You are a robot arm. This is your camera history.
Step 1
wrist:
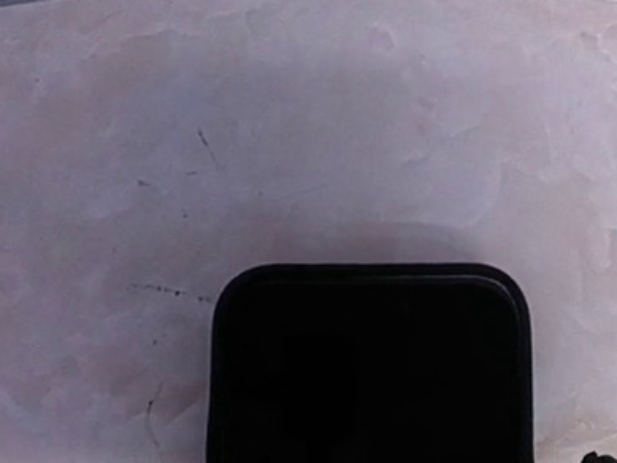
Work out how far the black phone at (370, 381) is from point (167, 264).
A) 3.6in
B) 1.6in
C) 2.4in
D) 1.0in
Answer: C
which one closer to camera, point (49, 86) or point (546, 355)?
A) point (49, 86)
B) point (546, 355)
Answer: B
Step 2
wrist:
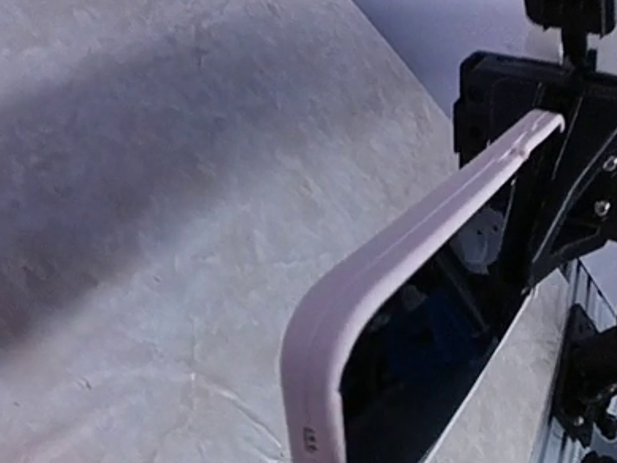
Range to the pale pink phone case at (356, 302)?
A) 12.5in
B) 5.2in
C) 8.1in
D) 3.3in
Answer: D
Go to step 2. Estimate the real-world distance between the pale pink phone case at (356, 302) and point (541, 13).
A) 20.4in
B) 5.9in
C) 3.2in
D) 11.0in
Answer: B
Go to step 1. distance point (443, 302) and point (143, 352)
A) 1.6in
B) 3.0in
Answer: B
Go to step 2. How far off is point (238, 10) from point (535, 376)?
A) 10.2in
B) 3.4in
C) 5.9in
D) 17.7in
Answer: D
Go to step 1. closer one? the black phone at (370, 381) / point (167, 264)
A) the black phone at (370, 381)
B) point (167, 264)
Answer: A
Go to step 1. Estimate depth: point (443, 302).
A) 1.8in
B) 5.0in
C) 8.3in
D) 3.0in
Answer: B
